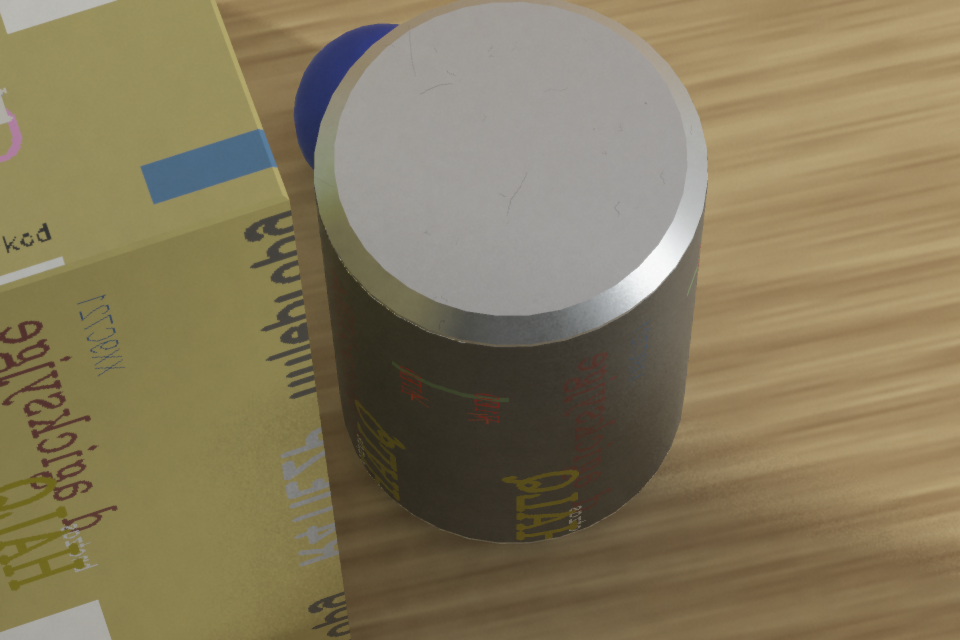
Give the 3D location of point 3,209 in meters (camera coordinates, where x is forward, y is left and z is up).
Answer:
(0.508, 0.072, 0.017)

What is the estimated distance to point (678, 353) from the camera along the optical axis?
0.670 metres

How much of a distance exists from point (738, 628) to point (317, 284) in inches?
4.74

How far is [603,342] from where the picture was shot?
2.051ft

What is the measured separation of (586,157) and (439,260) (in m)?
0.035

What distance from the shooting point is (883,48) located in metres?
0.762

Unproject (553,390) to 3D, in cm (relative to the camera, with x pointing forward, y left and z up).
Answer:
(63.7, -1.4, -1.3)

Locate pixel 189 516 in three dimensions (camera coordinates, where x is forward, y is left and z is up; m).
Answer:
(0.604, 0.052, -0.035)

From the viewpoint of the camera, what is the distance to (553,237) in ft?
2.037

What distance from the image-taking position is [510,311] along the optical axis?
615mm

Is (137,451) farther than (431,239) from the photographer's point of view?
No

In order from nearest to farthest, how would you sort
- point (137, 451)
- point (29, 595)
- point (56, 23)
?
1. point (56, 23)
2. point (137, 451)
3. point (29, 595)

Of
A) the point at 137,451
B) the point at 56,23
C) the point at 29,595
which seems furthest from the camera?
the point at 29,595

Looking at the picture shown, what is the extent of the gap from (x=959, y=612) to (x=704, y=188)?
0.424ft

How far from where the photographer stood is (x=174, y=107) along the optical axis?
0.515 m

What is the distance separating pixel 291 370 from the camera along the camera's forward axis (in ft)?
1.850

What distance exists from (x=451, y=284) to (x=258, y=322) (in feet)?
0.264

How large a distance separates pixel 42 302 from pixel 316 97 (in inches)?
8.54

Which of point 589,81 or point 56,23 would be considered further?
point 589,81

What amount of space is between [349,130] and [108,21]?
0.115 m

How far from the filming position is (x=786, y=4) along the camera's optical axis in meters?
0.767

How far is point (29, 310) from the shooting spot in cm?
51.1
